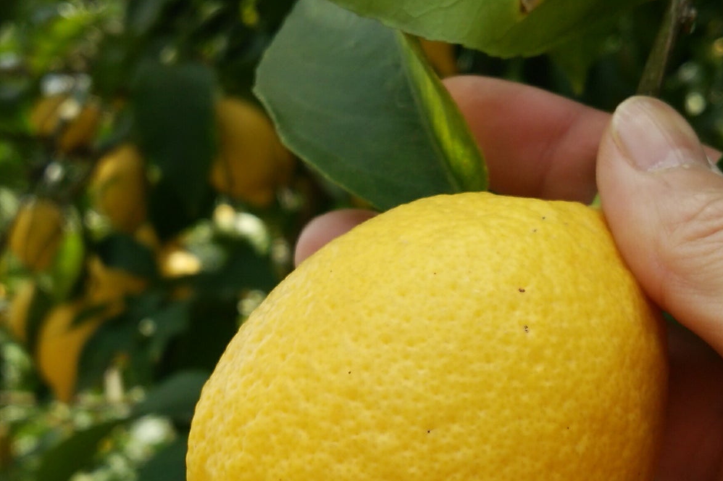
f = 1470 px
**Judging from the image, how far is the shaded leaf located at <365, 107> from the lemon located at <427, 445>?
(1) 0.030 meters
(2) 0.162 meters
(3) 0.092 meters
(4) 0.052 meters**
(3)

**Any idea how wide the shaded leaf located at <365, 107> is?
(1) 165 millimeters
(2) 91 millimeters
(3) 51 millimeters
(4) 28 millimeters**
(4)

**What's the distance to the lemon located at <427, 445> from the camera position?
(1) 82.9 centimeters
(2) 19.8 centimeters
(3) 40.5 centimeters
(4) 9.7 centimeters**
(2)

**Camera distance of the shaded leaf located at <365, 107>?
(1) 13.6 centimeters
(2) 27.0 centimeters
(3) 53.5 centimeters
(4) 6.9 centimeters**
(2)

